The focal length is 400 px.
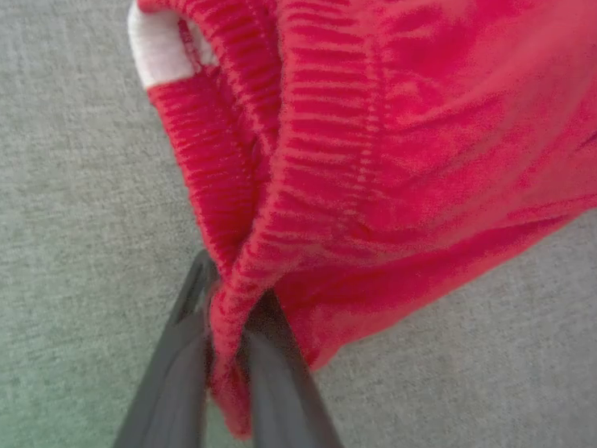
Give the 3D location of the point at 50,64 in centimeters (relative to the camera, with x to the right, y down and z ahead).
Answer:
(-6.3, -4.1, 9.2)

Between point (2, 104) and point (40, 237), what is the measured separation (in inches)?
1.36

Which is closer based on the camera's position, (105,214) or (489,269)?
(105,214)

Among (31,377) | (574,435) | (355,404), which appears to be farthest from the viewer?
(574,435)

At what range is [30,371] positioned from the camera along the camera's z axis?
8.1 centimetres

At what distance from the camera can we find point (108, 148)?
9.4 centimetres

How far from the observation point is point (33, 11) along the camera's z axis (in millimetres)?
94

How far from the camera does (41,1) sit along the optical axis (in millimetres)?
95

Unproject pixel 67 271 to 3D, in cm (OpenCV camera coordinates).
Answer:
(-5.5, 1.1, 8.7)

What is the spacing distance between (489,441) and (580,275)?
0.060 meters

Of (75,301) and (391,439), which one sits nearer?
(75,301)

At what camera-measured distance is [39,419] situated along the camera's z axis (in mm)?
81

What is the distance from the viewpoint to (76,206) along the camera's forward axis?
89 millimetres

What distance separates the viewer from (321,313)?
10.1 cm

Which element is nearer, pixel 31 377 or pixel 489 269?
pixel 31 377

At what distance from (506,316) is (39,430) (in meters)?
0.128

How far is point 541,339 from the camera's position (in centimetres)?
12.6

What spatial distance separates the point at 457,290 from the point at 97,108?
109mm

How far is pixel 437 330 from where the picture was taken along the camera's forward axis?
0.116 meters

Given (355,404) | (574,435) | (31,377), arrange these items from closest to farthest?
(31,377) → (355,404) → (574,435)

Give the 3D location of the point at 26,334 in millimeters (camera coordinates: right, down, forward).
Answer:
(-62, 26, 82)

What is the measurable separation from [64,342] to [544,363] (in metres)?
0.134
